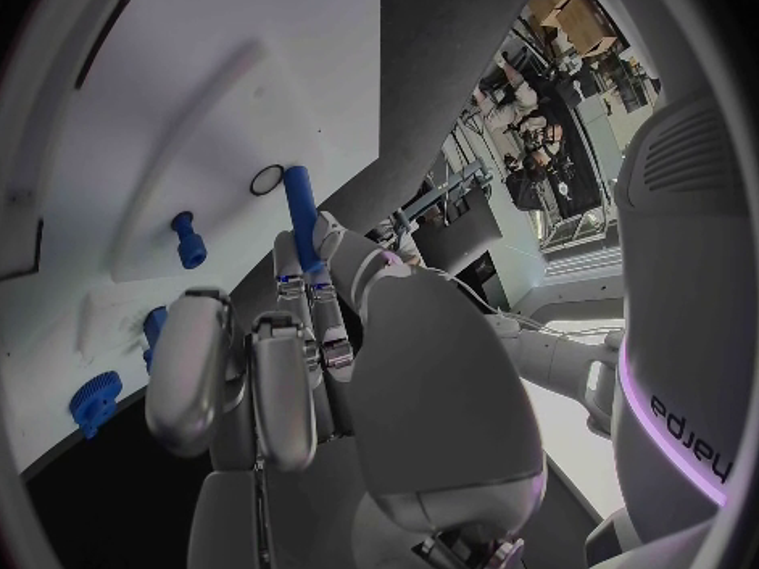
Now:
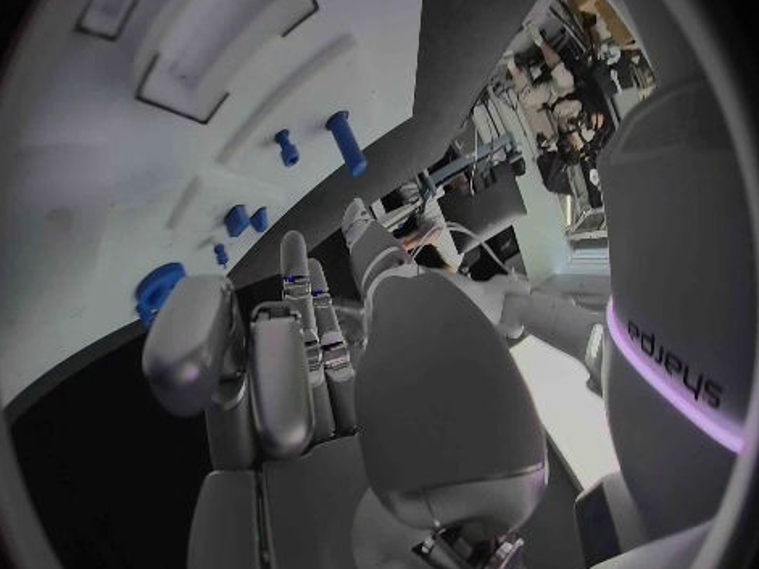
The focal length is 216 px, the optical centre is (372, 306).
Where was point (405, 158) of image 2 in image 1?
[375, 201]
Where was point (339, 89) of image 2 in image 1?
[256, 136]
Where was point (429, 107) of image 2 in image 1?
[399, 144]
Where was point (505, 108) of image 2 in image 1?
[472, 135]
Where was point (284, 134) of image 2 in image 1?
[185, 219]
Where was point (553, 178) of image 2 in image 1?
[523, 196]
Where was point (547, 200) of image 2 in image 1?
[518, 218]
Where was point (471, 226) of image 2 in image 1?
[447, 260]
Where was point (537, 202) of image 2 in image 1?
[510, 222]
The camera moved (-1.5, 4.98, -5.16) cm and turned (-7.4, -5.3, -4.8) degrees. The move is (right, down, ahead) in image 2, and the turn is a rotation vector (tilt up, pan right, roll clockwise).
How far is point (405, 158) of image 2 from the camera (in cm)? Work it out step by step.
Same point in image 1: (375, 201)
Lens distortion: too large to triangulate
Estimated depth ≈ 39.3 cm
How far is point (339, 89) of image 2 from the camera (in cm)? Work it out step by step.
Same point in image 1: (256, 136)
Lens distortion: too large to triangulate
Estimated depth ≈ 12.4 cm
